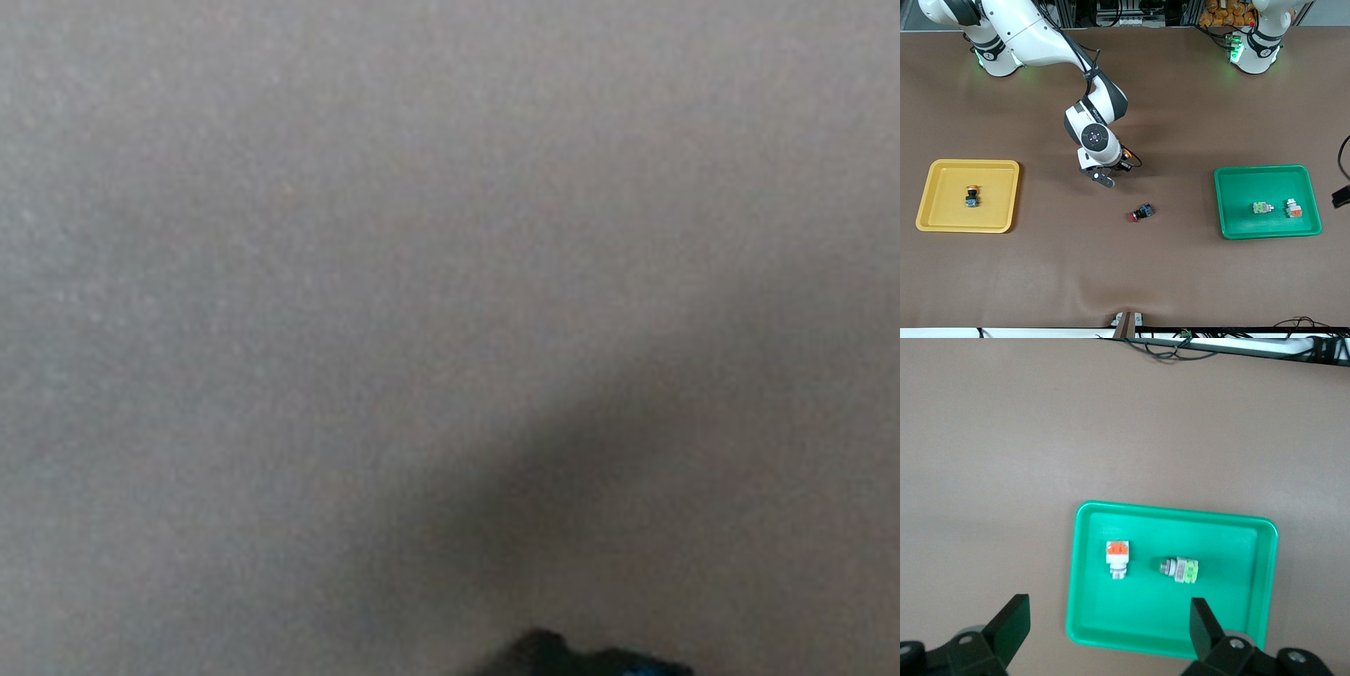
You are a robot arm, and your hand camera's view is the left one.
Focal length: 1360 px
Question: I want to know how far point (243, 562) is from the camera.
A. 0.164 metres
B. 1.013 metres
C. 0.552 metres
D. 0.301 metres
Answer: A

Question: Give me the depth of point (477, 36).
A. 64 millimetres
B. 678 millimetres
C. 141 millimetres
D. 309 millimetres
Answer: C

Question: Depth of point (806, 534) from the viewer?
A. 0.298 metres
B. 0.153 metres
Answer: B

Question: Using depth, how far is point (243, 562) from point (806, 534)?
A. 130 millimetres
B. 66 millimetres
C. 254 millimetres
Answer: B

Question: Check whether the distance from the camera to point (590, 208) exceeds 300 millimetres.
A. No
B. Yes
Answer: A

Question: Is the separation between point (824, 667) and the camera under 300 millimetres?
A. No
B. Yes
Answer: B

